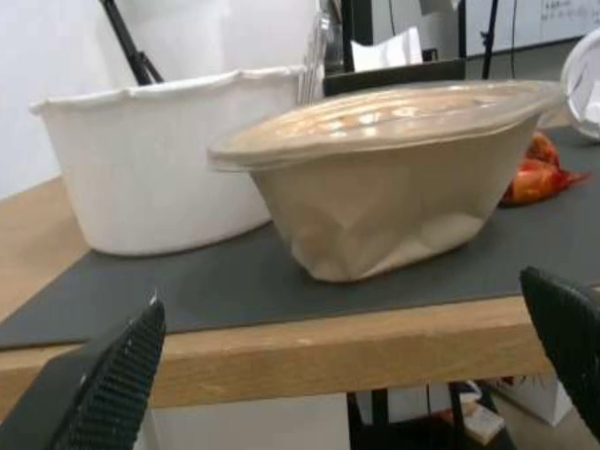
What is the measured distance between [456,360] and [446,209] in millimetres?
67

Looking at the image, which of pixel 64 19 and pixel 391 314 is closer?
pixel 391 314

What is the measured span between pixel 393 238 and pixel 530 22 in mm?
2595

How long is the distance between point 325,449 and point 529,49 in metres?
2.164

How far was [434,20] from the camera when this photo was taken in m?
2.509

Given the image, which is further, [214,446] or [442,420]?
[442,420]

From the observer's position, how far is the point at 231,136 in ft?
0.838

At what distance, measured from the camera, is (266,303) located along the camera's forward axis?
0.231m

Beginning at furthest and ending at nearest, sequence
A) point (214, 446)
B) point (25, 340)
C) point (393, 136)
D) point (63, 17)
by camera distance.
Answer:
point (214, 446), point (63, 17), point (25, 340), point (393, 136)

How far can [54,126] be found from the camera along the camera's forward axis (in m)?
0.305

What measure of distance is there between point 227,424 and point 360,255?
2.904 ft

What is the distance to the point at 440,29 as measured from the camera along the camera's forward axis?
251.1 cm

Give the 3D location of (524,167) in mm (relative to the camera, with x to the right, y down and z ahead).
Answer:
(160, -30, 309)

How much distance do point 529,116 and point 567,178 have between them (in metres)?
0.146

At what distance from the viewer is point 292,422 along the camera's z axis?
39.63 inches

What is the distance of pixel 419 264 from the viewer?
0.247 m

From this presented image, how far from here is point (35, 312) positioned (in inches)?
10.26

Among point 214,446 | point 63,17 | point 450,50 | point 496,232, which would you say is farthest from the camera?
point 450,50

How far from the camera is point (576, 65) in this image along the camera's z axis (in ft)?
1.487

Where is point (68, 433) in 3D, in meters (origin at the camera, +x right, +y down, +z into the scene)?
(-0.040, 0.027, 0.073)

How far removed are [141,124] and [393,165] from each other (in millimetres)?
170

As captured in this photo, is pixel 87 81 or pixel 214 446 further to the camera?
pixel 214 446

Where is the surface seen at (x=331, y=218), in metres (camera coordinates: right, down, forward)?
(0.015, -0.002, 0.211)
